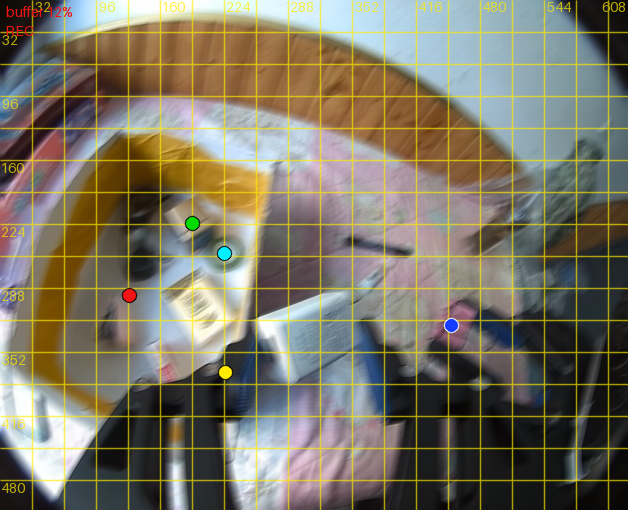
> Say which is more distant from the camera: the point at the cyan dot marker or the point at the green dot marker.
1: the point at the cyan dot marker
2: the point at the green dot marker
1
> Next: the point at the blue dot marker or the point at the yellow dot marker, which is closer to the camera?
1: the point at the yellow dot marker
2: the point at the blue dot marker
1
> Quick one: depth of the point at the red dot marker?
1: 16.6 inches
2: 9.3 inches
2
